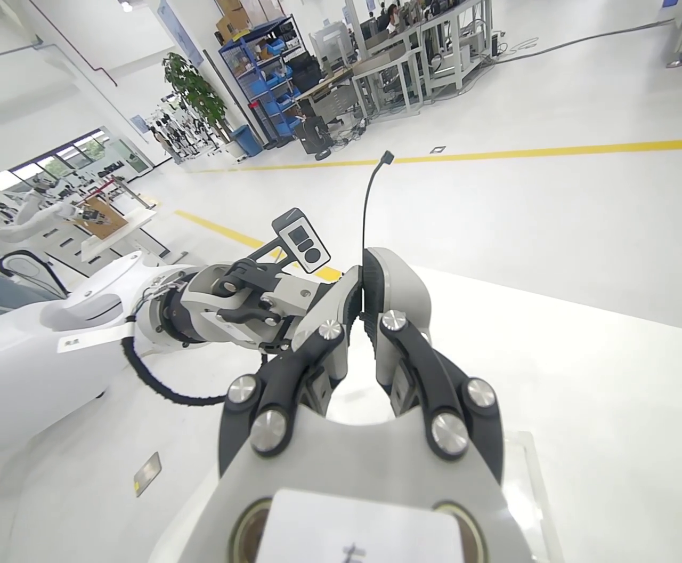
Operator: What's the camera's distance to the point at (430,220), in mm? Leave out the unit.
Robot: 1701
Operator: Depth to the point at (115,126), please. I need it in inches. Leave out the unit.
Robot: 197.3
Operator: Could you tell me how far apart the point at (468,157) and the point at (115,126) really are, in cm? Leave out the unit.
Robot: 706.8
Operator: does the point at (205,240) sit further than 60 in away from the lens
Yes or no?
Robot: yes
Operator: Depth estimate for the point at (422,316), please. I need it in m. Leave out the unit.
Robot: 0.100
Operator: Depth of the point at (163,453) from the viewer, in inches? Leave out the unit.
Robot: 47.3
